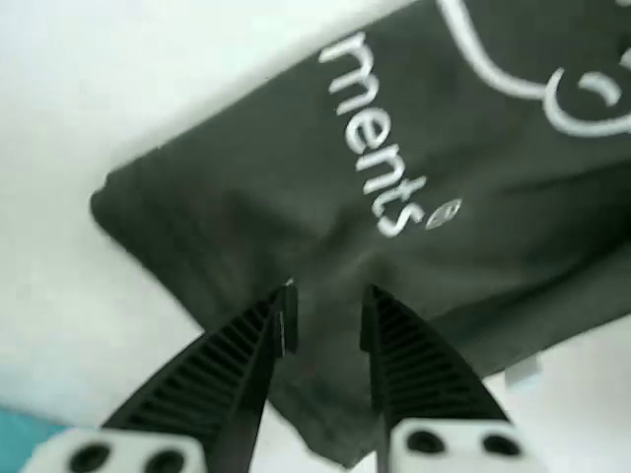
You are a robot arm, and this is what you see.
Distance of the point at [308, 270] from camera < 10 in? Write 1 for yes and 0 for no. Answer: 1
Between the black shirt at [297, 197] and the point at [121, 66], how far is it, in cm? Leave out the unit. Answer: 7
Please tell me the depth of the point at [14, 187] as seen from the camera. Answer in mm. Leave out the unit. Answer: 150
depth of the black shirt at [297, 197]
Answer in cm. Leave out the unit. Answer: 15
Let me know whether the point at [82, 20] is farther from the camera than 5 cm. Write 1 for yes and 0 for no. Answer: 1
